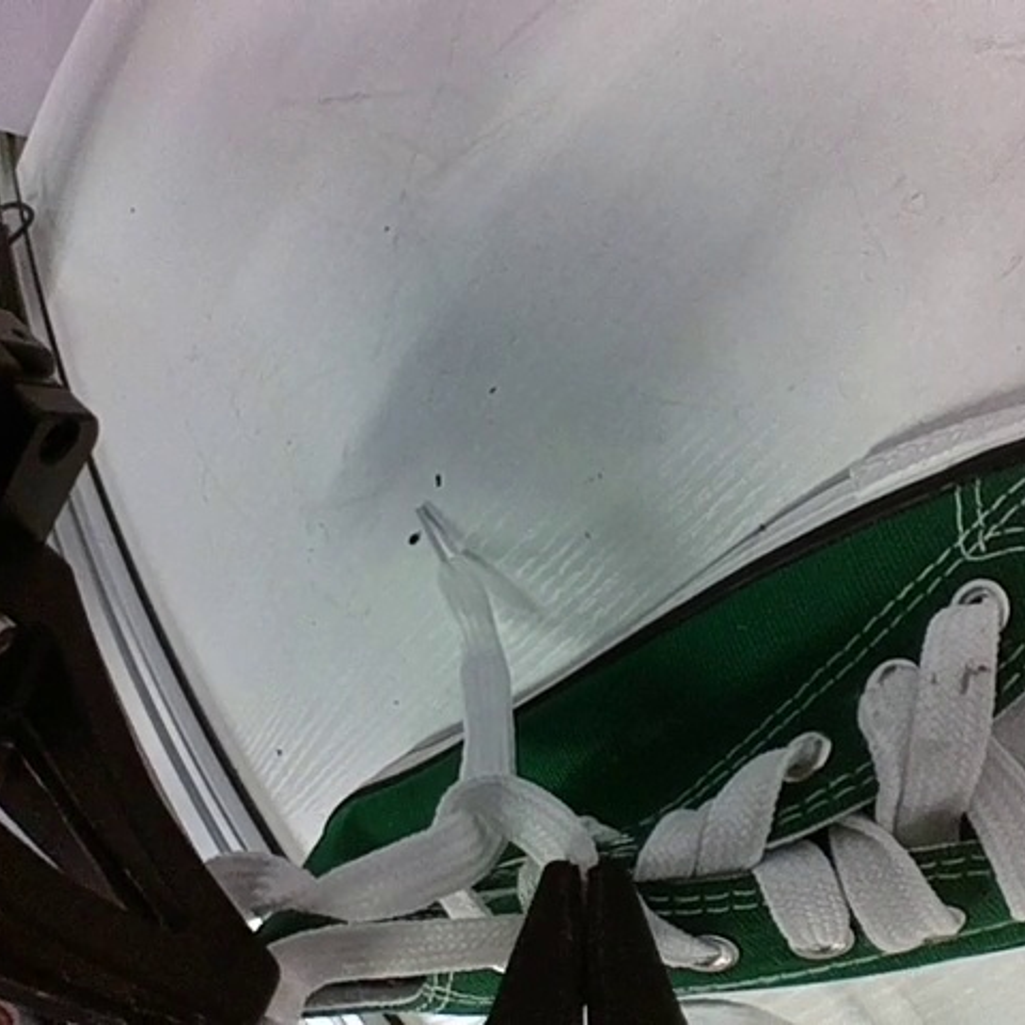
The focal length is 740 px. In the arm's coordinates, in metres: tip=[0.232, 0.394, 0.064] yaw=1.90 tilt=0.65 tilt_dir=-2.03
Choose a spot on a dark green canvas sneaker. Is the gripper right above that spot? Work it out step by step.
Dark green canvas sneaker: at (962, 714)
Spot straight below the gripper: (680, 809)
Error right in the picture ≈ 0.045 m
Error up in the picture ≈ 0.026 m
Picture right, in the arm's axes = (cos(yaw), sin(yaw)) = (cos(1.90), sin(1.90)) = (-0.323, 0.946)
Picture up, in the arm's axes = (-sin(yaw), cos(yaw)) = (-0.946, -0.323)
Move = error right × picture right + error up × picture up = 0.045 × (-0.323, 0.946) + 0.026 × (-0.946, -0.323) = (-0.039, 0.034) m
Goal = tip + move = (0.232, 0.394) + (-0.039, 0.034) = (0.193, 0.428) m
Length of the move = √((-0.039)² + 0.034²) = 0.052 m
Lined up (within 0.02 m)? 0.052 ≥ 0.02, so no
